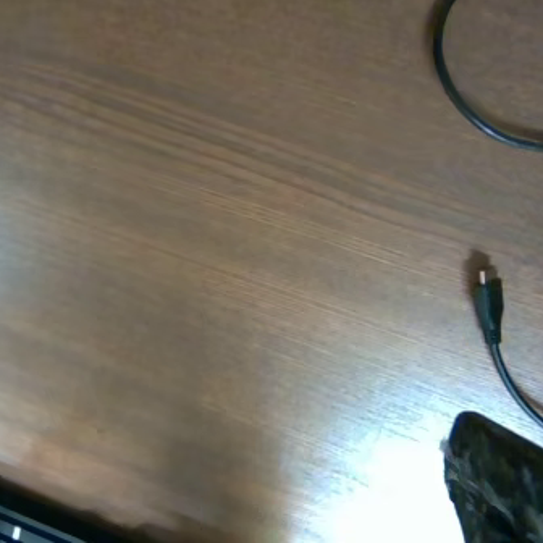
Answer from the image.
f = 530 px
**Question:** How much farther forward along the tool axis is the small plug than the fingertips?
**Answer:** 232 mm along the approach axis.

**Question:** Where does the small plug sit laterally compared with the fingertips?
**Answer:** Should be 193 mm to the right.

